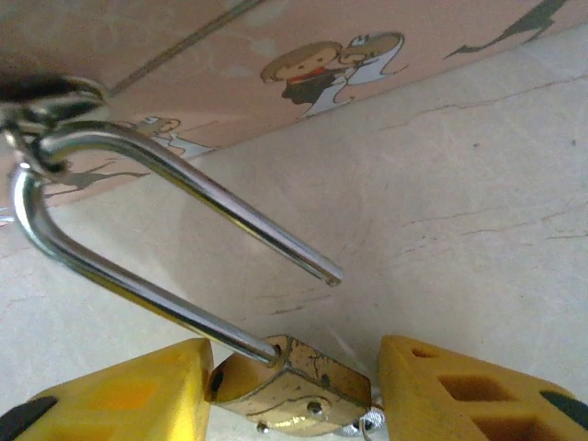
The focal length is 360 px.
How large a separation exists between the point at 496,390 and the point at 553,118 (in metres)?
0.064

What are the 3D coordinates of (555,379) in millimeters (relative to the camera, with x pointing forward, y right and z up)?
(87, 65, -38)

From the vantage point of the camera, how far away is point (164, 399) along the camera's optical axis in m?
0.064

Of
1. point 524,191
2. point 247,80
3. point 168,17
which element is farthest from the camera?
point 524,191

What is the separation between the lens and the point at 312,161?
0.318 ft

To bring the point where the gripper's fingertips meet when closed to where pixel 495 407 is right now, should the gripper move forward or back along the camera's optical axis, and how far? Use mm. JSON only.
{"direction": "back", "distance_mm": 34}

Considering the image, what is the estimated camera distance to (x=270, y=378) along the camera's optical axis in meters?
0.075

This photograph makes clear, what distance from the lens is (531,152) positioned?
0.086 m

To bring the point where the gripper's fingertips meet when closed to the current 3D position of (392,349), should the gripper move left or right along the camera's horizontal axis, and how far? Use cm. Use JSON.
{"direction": "right", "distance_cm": 2.2}

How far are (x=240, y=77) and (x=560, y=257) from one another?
84mm

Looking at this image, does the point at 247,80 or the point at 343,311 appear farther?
the point at 343,311

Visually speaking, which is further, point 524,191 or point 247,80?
point 524,191

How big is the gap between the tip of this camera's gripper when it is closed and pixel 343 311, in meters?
0.017

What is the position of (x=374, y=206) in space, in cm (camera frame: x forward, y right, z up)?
(9.4, 2.2, 0.4)

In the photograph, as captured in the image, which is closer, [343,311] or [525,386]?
[525,386]

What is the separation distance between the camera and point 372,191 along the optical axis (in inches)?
3.70

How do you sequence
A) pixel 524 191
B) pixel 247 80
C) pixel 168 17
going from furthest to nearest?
pixel 524 191 > pixel 247 80 > pixel 168 17

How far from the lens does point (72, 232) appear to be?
0.112 meters

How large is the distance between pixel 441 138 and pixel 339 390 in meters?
0.065

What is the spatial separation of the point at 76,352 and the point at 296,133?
96 millimetres

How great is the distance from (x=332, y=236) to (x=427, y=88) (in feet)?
0.147

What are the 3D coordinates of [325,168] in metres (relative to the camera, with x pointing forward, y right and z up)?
(0.096, 0.010, 0.014)

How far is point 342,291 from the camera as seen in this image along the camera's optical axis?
0.096 metres

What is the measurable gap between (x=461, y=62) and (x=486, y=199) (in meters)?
0.034

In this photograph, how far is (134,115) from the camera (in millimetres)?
63

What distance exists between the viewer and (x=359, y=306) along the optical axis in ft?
0.313

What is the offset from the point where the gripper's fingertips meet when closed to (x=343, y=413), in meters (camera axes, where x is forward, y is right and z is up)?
(-0.010, 0.011, -0.009)
